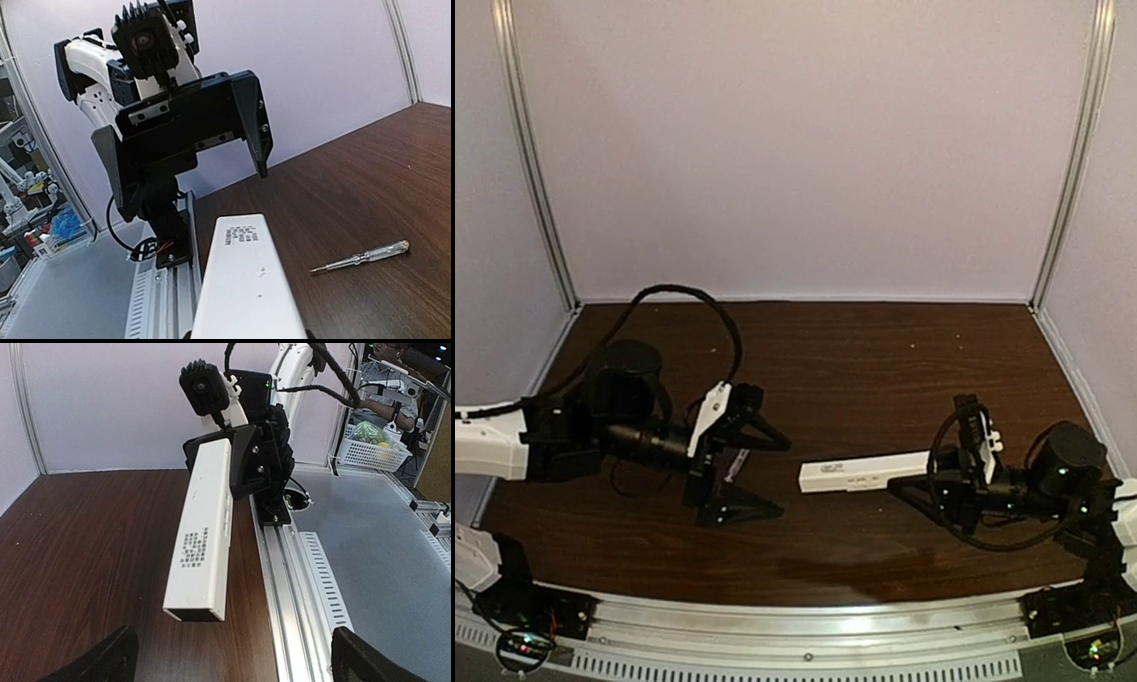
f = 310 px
1. how far the surface at [195, 281] from the surface at [387, 81]
Use a full sentence.
In the real scene, the surface at [195, 281] and the surface at [387, 81] are separated by 29.6 in, point to point.
2. distance camera the screwdriver @ [360, 257]
Use a full sentence.
From where the picture was taken, the screwdriver @ [360, 257] is about 13.9 in away.
3. What distance separates the white remote control @ [249, 329] from the camera? Use a full sentence.
The camera sees the white remote control @ [249, 329] at a depth of 2.7 in.
